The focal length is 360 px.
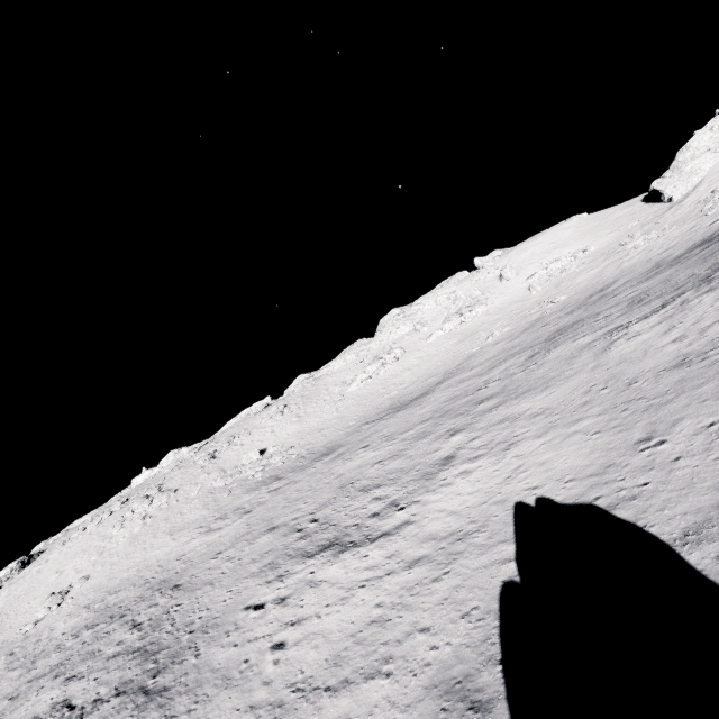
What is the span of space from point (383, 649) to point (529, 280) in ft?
192

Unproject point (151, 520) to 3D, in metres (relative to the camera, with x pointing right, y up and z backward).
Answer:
(-23.37, -18.08, -40.31)

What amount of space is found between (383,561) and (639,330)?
18458 mm

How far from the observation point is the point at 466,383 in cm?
3275

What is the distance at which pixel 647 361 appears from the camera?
1675cm

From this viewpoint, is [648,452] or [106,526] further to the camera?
[106,526]

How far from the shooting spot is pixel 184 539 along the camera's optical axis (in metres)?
33.0

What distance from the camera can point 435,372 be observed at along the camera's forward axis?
157ft

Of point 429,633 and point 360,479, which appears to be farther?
point 360,479

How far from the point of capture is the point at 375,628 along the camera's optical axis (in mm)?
11648

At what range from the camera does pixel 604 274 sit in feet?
148

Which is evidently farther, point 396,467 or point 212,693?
point 396,467

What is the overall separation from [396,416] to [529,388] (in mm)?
16222

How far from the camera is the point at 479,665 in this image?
340 inches

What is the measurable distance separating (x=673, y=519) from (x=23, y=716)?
90.8 ft

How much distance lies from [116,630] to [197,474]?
27.2 m

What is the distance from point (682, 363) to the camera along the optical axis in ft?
48.5

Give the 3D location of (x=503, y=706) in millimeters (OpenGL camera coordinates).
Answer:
(2987, -7170, -7438)

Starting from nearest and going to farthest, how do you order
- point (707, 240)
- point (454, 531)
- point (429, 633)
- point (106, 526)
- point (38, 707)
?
point (429, 633)
point (454, 531)
point (38, 707)
point (707, 240)
point (106, 526)

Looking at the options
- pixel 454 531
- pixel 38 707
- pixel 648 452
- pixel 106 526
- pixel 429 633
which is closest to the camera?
pixel 429 633

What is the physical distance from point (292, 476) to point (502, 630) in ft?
91.6

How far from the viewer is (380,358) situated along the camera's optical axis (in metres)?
60.3

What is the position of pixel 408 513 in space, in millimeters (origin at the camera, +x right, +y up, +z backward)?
(2358, -7452, -17344)
